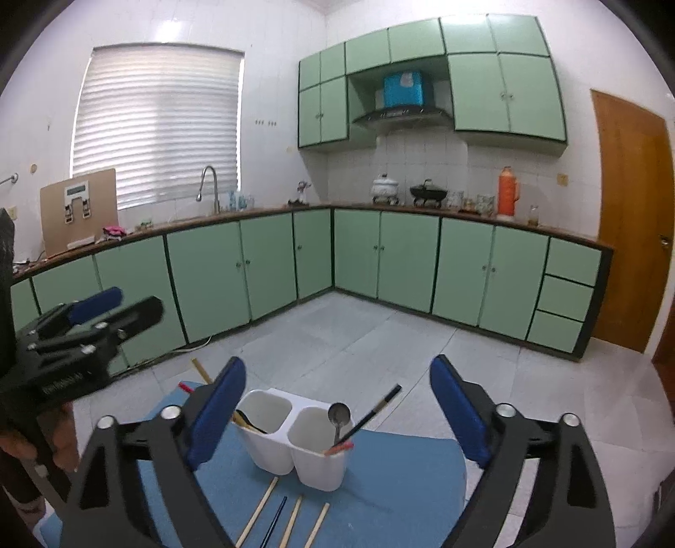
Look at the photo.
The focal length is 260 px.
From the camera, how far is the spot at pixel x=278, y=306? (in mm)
roughly 1889 mm
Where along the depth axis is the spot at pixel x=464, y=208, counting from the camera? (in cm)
roughly 155.8 cm
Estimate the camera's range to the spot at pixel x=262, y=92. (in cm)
roughly 179.8 cm
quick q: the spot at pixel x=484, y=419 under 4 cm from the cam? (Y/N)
N
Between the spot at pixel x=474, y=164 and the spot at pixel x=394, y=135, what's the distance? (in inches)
roughly 31.6 in
